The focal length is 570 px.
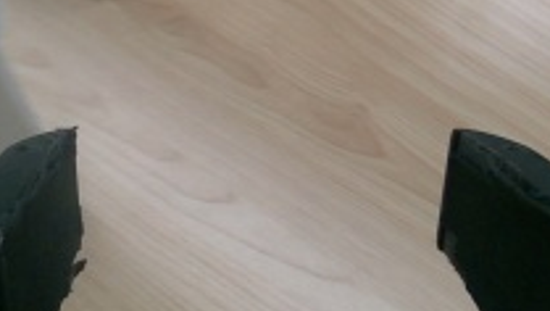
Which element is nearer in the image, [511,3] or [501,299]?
[501,299]

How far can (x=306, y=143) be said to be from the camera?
284 millimetres

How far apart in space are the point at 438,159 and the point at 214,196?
111 millimetres

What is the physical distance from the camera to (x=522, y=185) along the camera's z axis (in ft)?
0.271

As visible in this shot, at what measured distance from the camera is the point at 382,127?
11.50 inches

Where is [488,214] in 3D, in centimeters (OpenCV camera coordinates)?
(3.1, 0.9, 8.8)

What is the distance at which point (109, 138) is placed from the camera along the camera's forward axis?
0.888ft

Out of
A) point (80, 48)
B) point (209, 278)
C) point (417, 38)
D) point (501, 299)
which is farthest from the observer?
point (417, 38)

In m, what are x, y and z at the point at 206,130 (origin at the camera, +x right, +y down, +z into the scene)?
(-0.034, -0.012, 0.279)

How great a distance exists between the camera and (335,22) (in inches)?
12.14

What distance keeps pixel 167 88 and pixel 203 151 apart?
0.038 m

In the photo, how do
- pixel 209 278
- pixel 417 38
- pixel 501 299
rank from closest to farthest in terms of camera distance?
pixel 501 299
pixel 209 278
pixel 417 38

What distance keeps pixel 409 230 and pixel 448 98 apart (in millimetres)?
74

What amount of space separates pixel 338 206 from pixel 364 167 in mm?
24

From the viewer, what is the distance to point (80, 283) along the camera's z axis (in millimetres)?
248

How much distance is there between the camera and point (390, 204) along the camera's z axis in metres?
0.280

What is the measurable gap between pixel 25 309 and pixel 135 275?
186 millimetres

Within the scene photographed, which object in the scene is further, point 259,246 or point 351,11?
point 351,11

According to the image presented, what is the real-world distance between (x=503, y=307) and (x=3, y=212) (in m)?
0.070

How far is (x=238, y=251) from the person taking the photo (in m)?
0.262

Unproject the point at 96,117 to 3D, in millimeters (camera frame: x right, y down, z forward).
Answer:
(-88, -19, 273)

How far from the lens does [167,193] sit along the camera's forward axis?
10.48 inches

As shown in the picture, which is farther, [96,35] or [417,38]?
[417,38]
